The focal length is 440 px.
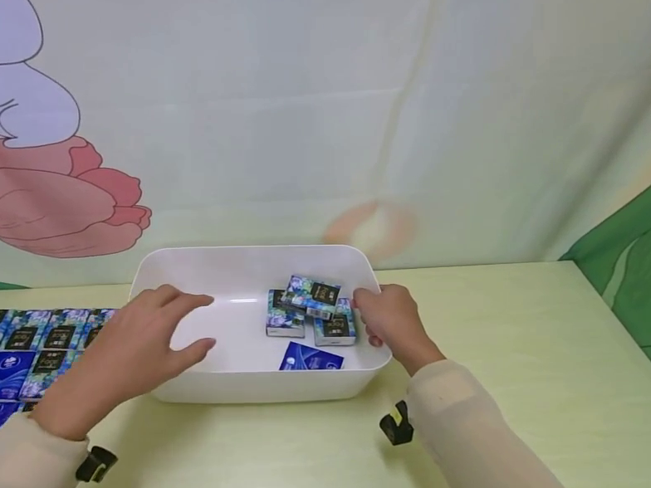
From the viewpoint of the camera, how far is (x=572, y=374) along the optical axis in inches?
25.67

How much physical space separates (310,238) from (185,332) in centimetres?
22.7

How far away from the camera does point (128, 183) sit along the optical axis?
19.76 inches

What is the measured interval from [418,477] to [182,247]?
1.399 feet

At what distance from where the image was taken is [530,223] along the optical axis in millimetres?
700

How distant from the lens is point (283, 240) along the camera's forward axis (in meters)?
0.64

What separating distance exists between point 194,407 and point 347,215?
1.133ft

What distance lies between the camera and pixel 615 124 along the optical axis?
56.9cm

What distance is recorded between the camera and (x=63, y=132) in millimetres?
429

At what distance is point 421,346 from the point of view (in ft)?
1.51

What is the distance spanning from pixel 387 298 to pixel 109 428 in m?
0.38

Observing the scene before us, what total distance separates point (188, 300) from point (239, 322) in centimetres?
19.7

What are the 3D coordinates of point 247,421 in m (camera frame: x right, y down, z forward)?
(-0.095, 0.242, 0.533)

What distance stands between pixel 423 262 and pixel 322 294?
20.3 centimetres

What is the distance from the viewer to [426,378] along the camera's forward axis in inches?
17.01

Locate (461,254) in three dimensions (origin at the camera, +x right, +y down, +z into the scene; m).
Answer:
(0.207, 0.019, 0.735)

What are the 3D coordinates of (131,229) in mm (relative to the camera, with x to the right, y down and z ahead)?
(-257, -22, 562)

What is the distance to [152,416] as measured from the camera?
20.49 inches
